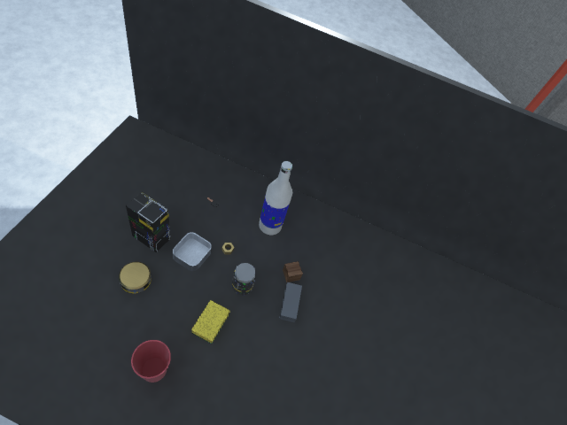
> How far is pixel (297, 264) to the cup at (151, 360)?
48.1 centimetres.
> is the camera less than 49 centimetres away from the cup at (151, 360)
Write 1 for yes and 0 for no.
0
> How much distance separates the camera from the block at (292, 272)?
125.0 centimetres.
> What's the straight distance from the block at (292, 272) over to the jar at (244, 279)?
16.7 centimetres.
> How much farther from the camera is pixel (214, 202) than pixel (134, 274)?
22.3 centimetres.
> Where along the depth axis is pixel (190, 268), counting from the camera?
122.9 centimetres.
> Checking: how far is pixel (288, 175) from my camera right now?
115.8 centimetres.
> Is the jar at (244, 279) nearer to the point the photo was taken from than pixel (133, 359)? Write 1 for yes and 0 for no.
0
